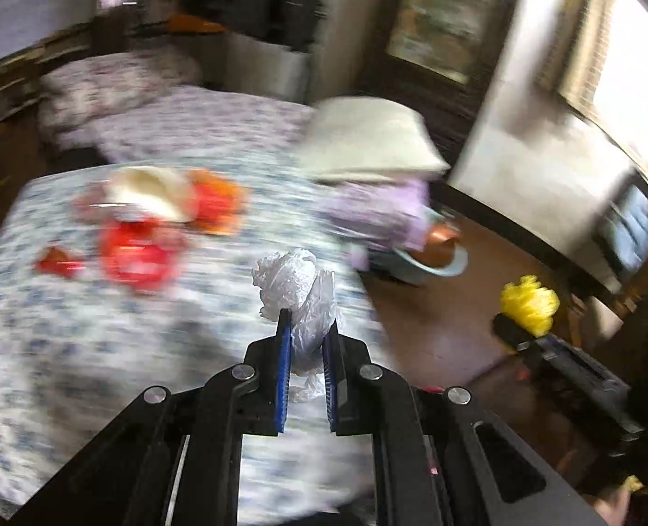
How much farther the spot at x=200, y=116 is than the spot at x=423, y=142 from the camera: 35 cm.
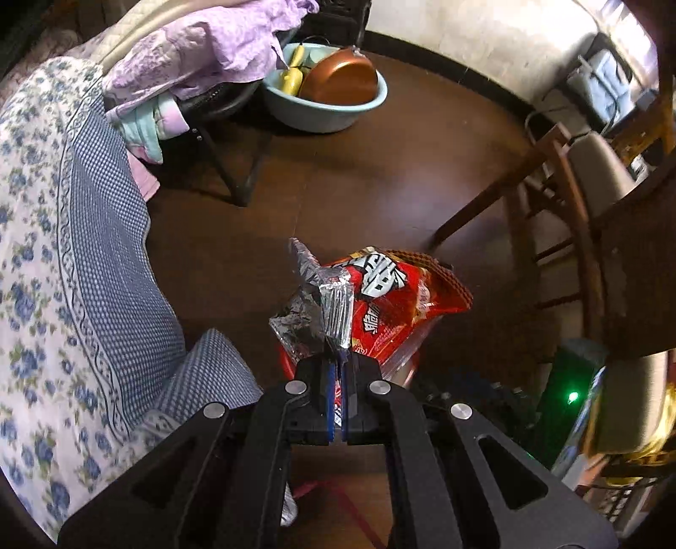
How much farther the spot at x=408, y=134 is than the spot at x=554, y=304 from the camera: 50 cm.
